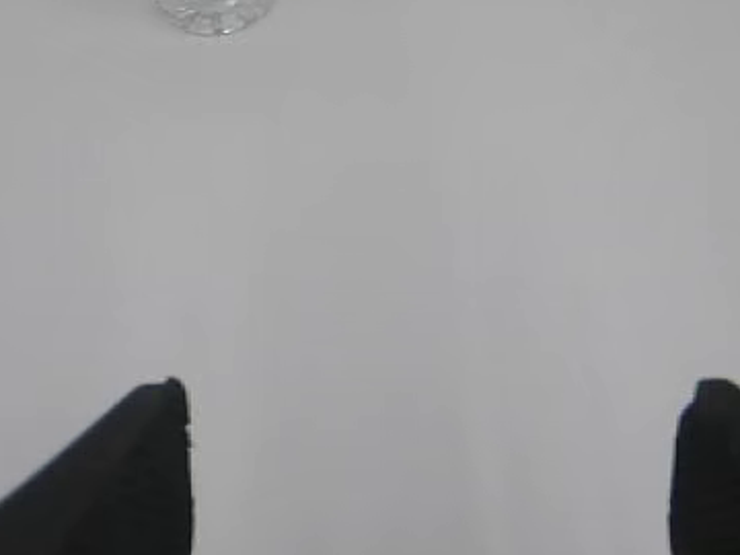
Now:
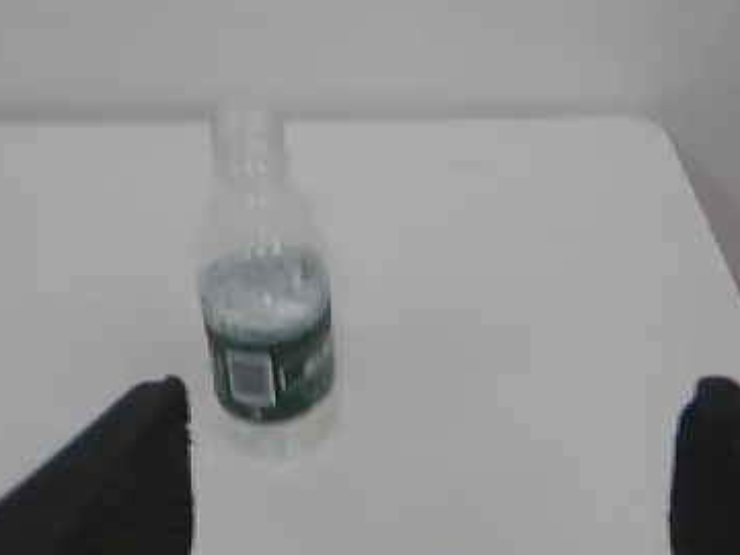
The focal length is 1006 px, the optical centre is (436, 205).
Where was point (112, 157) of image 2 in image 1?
out of view
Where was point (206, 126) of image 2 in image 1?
out of view
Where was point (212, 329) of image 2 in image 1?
out of view
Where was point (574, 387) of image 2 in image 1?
out of view
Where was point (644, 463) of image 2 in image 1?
[594, 42]
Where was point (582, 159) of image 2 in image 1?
out of view
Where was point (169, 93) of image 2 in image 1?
out of view
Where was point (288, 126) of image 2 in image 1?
out of view
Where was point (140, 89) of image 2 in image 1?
out of view
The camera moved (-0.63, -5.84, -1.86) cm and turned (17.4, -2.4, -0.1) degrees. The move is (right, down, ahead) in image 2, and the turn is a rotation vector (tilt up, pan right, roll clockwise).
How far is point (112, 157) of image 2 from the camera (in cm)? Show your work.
In image 1: out of view, so can't triangulate
Depth: about 69.6 cm
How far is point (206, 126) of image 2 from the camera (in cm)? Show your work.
In image 1: out of view, so can't triangulate
Depth: about 73.0 cm
